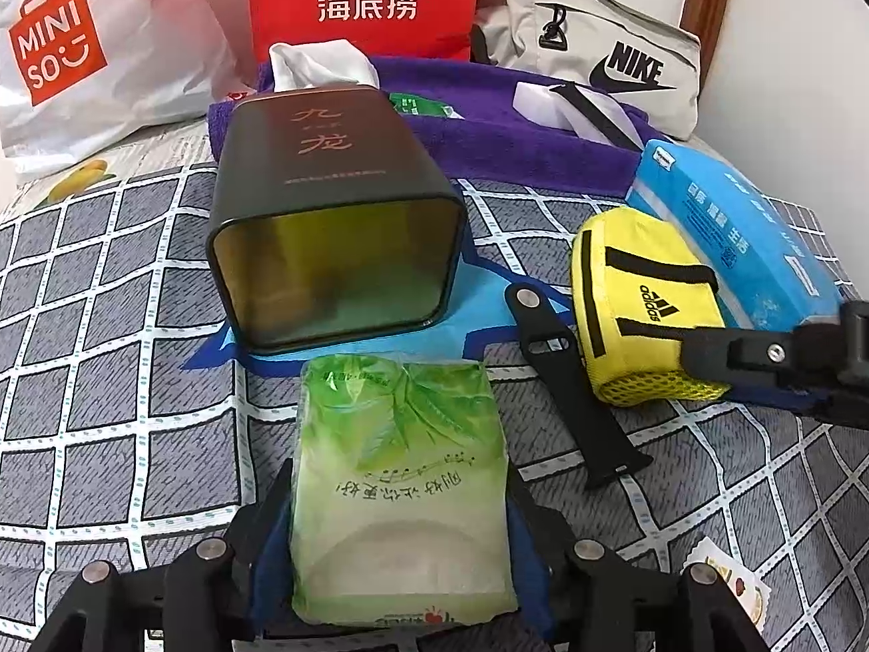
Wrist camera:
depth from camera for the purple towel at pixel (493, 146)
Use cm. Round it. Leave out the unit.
21
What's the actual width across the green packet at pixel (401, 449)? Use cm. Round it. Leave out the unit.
5
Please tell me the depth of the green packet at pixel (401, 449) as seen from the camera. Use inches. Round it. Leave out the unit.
4
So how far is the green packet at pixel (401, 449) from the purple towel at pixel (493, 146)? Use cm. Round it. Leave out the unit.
19
